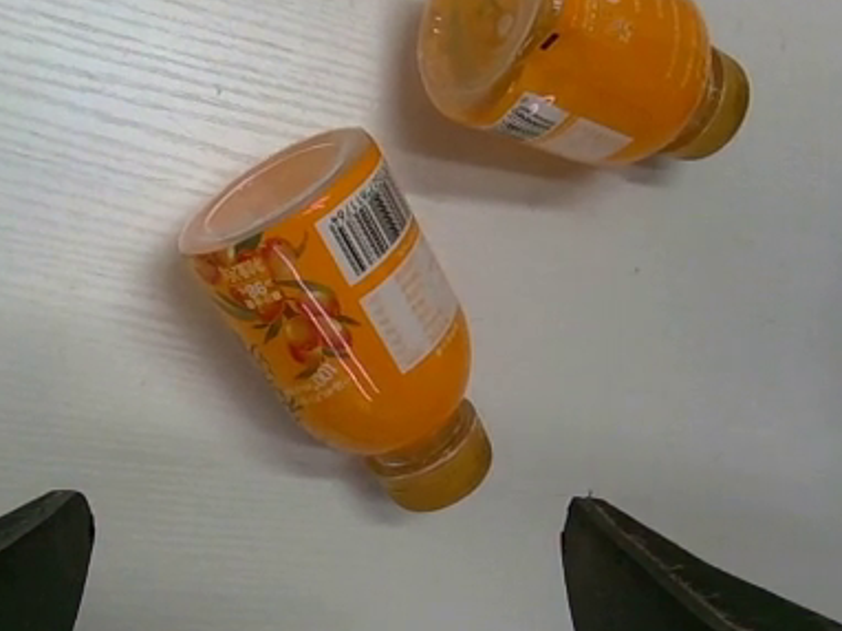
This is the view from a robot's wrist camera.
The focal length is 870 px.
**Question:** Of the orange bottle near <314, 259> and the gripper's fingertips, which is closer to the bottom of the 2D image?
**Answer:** the gripper's fingertips

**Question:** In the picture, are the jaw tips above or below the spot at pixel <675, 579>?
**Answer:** above

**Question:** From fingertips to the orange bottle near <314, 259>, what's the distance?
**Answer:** around 9.1 cm

